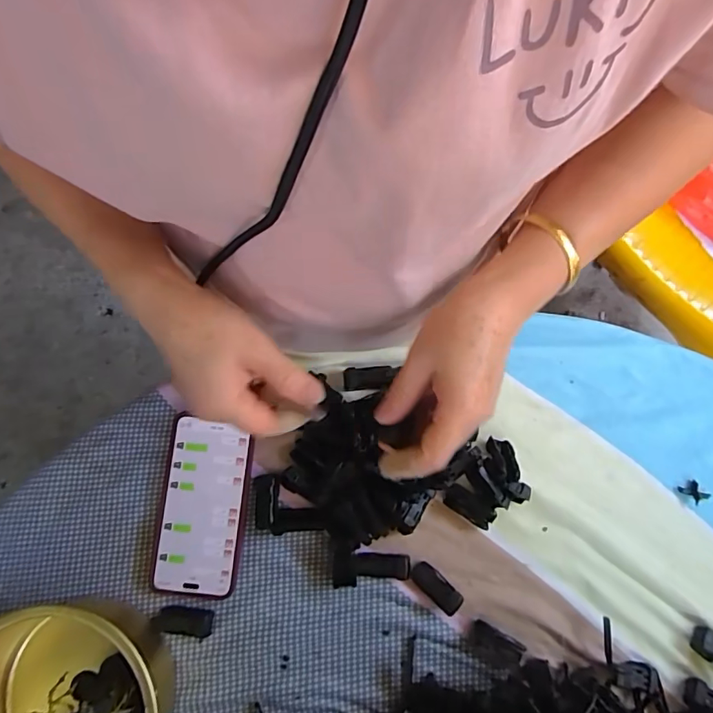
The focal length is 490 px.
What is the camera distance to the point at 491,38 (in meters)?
0.15

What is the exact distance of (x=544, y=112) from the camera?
0.583 ft

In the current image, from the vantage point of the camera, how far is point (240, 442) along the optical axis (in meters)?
0.45

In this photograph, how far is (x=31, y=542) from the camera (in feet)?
1.53

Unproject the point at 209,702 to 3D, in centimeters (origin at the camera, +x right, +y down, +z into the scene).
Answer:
(-12.8, 30.1, 42.5)

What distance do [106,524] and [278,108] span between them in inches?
17.31

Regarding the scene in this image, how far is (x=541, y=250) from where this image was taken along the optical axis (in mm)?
291

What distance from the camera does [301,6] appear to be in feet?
0.52

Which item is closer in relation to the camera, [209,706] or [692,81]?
[692,81]

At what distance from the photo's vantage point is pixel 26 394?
131.0cm

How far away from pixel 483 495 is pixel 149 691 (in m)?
0.31

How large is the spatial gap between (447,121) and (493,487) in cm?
33.5

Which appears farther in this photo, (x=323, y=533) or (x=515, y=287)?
(x=323, y=533)

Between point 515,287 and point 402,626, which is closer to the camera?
point 515,287

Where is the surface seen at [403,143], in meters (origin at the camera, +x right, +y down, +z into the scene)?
(0.017, -0.078, 0.179)

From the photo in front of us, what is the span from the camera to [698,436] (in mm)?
457

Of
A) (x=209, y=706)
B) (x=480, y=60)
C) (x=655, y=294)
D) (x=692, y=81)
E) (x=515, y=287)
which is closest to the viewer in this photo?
(x=480, y=60)

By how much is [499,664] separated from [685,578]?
18.2 centimetres

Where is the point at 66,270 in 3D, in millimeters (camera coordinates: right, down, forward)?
(-806, -240, 1361)

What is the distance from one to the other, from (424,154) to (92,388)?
132.6 cm

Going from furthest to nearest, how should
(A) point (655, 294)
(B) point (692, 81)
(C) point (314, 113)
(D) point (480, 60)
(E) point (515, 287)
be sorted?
1. (A) point (655, 294)
2. (E) point (515, 287)
3. (B) point (692, 81)
4. (C) point (314, 113)
5. (D) point (480, 60)

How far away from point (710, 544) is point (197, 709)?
1.561ft

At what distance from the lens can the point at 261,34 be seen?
0.534 ft
